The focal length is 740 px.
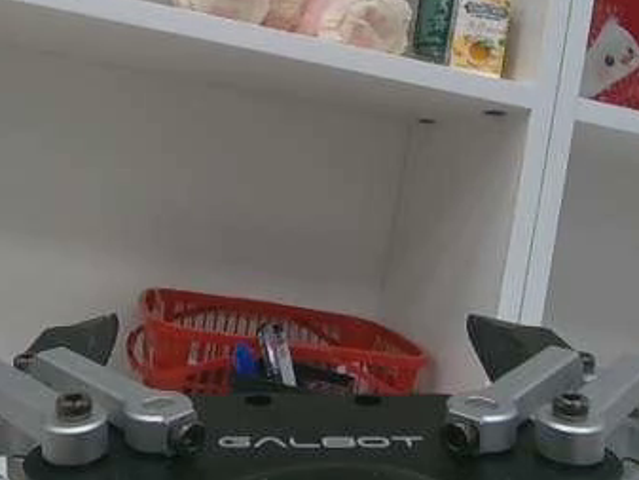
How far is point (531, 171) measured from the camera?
0.577 metres

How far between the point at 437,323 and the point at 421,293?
47mm

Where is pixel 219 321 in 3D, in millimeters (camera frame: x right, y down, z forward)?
(-102, 81, 757)

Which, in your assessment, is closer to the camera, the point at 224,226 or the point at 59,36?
the point at 59,36

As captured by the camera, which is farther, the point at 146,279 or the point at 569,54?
the point at 146,279

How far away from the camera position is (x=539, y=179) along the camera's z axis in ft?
1.902

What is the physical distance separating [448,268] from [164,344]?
257mm

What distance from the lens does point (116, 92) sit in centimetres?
71.2

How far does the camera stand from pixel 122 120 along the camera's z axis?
28.23 inches

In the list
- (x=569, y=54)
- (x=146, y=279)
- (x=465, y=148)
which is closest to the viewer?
(x=569, y=54)

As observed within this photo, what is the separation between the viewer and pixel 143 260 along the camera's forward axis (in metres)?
0.739

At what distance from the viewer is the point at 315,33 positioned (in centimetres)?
57.4

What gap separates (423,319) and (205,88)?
30.9 centimetres

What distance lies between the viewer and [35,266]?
71.1cm

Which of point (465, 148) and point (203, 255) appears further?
point (203, 255)

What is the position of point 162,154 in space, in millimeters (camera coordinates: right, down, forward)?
(-158, -86, 732)

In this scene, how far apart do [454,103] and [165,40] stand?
23.8 centimetres

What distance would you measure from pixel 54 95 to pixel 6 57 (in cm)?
5.7

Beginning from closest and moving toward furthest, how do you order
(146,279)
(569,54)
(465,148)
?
1. (569,54)
2. (465,148)
3. (146,279)

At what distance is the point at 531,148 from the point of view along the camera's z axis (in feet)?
1.888

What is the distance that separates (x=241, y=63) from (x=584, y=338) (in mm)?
531

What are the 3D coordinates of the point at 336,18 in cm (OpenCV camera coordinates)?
(1.3, -17.1, 56.1)

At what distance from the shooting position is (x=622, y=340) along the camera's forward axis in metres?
0.892
